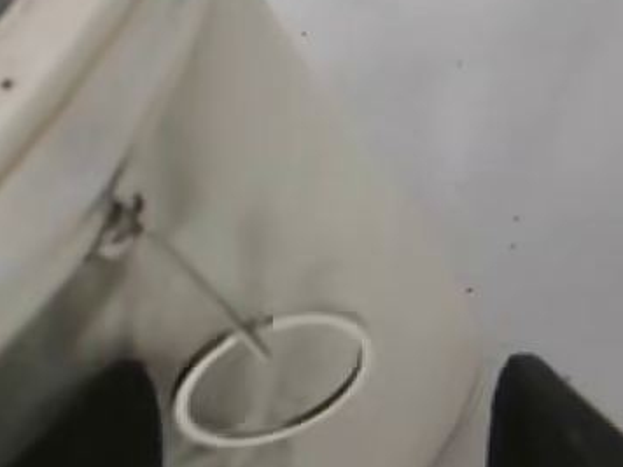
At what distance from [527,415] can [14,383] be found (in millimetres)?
59

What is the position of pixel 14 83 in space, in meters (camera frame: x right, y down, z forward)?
(-0.031, -0.016, 0.092)

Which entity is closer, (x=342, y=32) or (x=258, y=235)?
(x=258, y=235)

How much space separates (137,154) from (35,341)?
0.025 m

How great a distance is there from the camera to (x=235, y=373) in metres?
0.131

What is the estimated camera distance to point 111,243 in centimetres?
10.3

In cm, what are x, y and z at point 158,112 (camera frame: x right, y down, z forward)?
(-1.9, -1.5, 10.5)

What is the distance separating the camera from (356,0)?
29.3 centimetres

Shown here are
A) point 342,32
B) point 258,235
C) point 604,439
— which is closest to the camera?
point 604,439

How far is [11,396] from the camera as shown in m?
0.099

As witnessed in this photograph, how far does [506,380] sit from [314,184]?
0.046 meters

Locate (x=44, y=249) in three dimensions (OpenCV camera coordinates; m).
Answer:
(-0.028, 0.002, 0.091)

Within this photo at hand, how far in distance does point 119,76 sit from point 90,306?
2.9cm

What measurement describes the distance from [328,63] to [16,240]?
0.682 ft

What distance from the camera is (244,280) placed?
128mm

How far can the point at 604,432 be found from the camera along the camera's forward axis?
9.4 cm

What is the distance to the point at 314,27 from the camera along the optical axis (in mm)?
297

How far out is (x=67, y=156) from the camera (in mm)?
93

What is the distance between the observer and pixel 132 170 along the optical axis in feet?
0.340

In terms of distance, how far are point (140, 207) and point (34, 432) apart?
0.098 feet

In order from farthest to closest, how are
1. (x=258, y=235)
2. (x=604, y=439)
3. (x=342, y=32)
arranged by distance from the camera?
(x=342, y=32)
(x=258, y=235)
(x=604, y=439)

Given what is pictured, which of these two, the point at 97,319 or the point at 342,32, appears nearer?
the point at 97,319
